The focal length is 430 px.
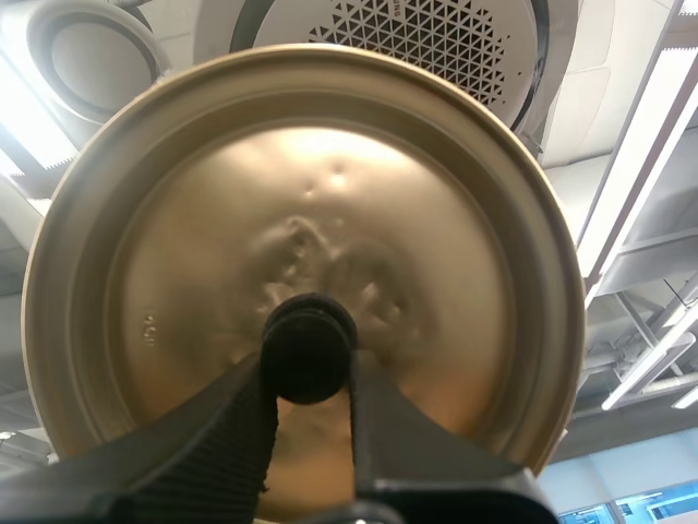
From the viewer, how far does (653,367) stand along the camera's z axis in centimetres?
369.1

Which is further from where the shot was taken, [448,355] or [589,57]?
[589,57]

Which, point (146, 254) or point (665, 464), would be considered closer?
point (146, 254)

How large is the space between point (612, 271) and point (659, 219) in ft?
1.23

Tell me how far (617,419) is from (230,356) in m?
5.64

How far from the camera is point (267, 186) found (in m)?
0.15

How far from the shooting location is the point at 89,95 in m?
1.31

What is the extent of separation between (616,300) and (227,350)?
13.144 feet

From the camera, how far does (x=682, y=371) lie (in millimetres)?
4281

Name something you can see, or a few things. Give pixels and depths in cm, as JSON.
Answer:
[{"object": "golden lid", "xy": [328, 209], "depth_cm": 14.7}]

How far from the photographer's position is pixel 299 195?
0.15m

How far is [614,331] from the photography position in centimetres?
383.0

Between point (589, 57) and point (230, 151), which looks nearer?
point (230, 151)

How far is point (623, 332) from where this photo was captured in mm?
3879

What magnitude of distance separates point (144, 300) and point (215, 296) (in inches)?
0.99

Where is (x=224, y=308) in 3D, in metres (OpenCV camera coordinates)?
(-0.046, 0.017, 0.148)

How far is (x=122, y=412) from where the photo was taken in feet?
0.48

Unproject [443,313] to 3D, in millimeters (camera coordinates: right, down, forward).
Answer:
(30, 19, 148)
